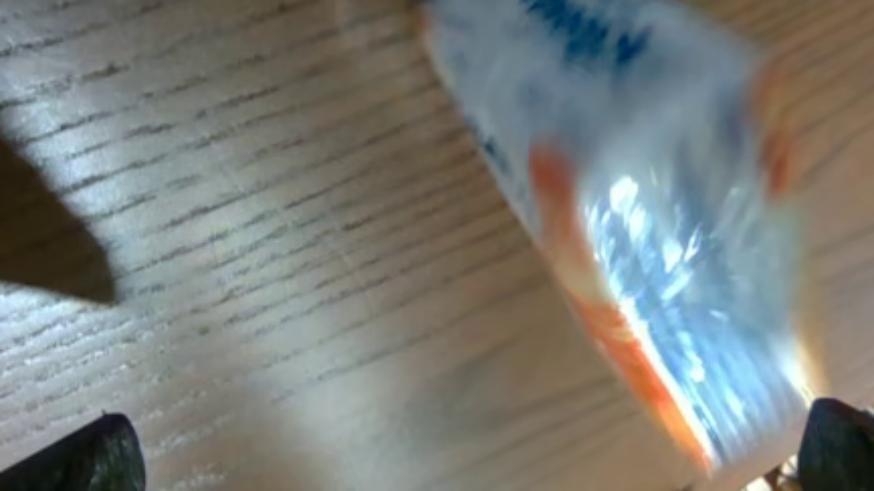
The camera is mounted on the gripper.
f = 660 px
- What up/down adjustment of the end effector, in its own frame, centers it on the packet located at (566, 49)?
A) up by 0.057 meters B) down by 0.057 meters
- A)
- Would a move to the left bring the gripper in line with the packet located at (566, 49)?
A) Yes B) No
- B)
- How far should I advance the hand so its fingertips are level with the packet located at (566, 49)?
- 0.014 meters
